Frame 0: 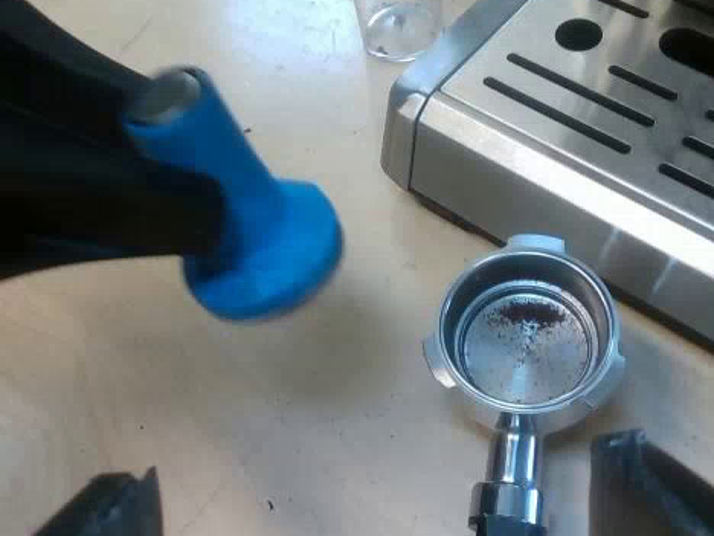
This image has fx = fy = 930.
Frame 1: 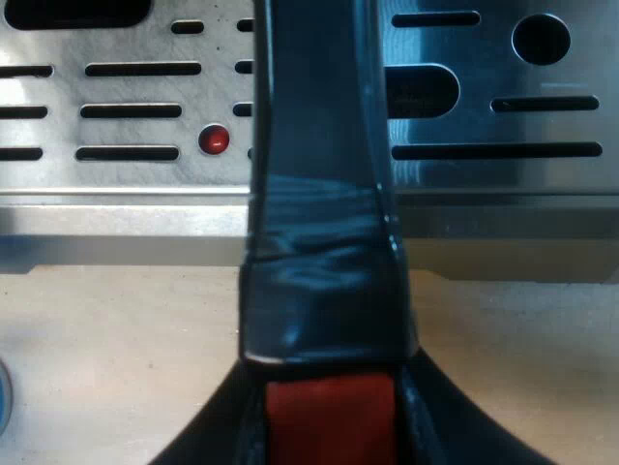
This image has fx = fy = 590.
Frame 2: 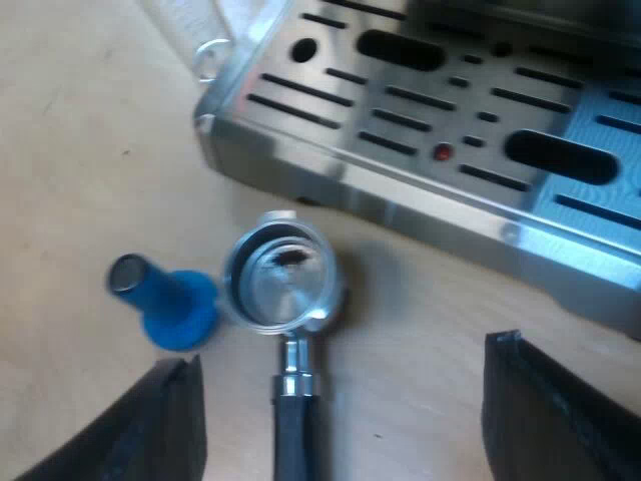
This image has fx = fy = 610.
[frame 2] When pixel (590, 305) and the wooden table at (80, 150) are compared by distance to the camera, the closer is pixel (590, 305).
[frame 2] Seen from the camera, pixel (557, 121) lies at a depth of 0.31 meters.
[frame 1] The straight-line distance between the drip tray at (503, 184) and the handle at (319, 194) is 0.11 meters.
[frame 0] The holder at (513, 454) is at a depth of 0.31 meters.
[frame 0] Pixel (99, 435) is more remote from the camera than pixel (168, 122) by 0.14 meters.
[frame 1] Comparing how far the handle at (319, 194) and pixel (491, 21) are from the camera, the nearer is the handle at (319, 194).
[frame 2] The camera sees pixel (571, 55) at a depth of 0.32 meters.
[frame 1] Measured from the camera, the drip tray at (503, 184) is 0.19 meters away.
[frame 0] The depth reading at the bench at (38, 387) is 0.39 meters.
